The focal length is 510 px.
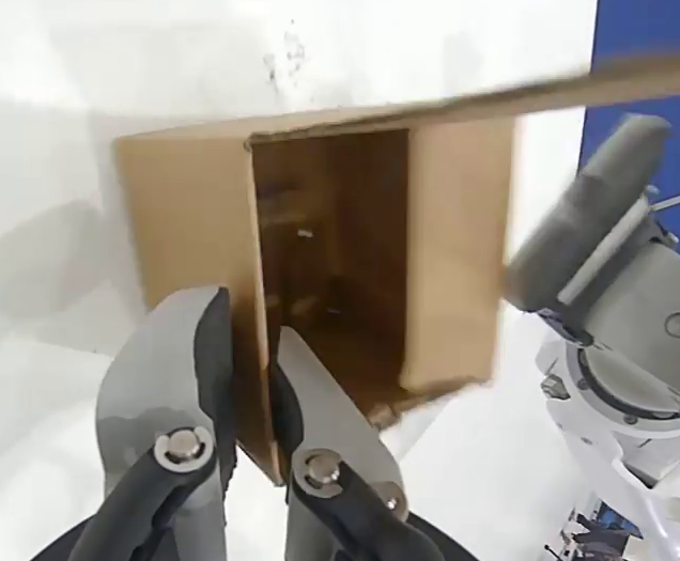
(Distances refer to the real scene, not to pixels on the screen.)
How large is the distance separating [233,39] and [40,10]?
0.228ft

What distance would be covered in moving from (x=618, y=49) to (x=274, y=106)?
97.0 cm

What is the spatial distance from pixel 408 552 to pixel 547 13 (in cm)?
43.0

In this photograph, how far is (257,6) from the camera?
18.9cm

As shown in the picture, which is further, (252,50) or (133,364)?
(252,50)

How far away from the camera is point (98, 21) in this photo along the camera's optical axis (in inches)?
5.58

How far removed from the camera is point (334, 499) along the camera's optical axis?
81mm

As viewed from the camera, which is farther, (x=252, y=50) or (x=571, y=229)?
(x=252, y=50)

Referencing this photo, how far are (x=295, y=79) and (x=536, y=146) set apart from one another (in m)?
0.292

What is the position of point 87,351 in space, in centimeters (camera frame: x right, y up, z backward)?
(-8.2, -2.2, -15.5)

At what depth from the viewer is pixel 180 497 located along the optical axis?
0.077m

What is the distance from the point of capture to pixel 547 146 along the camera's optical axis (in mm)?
471

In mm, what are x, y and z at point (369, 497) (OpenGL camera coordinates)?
(5, -35, -82)

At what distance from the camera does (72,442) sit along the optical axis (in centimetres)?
15.5

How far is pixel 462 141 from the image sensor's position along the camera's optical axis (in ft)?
0.460

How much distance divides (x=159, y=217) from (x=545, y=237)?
119mm

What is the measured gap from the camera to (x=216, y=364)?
107mm

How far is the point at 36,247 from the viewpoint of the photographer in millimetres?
136

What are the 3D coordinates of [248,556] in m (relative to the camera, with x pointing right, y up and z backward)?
(-0.046, -0.143, -0.248)

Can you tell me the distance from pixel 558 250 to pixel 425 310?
0.057 m

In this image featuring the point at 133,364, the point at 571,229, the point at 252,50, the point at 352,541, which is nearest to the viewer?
the point at 352,541

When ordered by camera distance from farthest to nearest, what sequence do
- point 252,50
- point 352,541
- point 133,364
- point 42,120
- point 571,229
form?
point 252,50
point 571,229
point 42,120
point 133,364
point 352,541

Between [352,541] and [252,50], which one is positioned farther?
[252,50]
